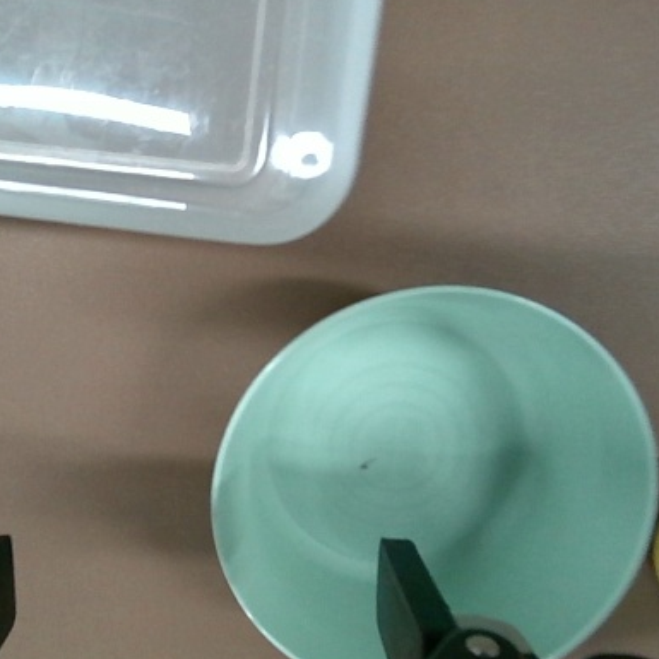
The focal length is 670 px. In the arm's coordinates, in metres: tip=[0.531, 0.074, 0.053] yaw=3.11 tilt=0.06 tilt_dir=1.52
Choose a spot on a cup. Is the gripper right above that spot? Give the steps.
Cup: at (454, 418)
Spot straight below the gripper: (206, 490)
Gap right in the picture ≈ 0.082 m
Gap up in the picture ≈ 0.025 m
Picture right, in the arm's axes = (cos(yaw), sin(yaw)) = (cos(3.11), sin(3.11)) = (-1.000, 0.032)
Picture up, in the arm's axes = (-sin(yaw), cos(yaw)) = (-0.032, -1.000)
Move = gap right × picture right + gap up × picture up = 0.082 × (-1.000, 0.032) + 0.025 × (-0.032, -1.000) = (-0.083, -0.022) m
Goal = tip + move = (0.531, 0.074) + (-0.083, -0.022) = (0.448, 0.052) m
Length of the move = √((-0.083)² + (-0.022)²) = 0.086 m
Lined up (within 0.02 m)? 0.086 ≥ 0.02, so no
